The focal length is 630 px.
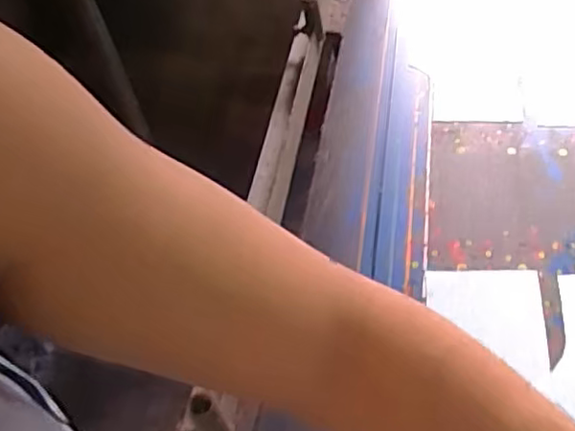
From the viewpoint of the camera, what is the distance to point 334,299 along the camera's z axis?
0.347 m

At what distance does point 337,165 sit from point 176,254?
40.6cm

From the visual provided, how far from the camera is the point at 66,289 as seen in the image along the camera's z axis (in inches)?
10.46

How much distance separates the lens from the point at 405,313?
362 mm

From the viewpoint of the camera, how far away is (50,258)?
25.8cm

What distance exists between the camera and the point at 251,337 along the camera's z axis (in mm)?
317

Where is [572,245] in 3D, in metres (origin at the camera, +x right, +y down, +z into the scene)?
(0.269, 0.032, 0.563)

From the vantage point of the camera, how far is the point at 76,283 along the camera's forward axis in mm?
266

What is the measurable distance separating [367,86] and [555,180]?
0.817 ft

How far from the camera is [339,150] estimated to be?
0.693 meters

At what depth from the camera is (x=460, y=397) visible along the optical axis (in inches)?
13.95

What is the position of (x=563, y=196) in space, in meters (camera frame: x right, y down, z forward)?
(0.279, -0.016, 0.599)

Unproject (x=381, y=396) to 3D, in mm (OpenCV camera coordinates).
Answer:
(53, 94, 350)

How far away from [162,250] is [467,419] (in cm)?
19.0

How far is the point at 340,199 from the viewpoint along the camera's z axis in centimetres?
65.6
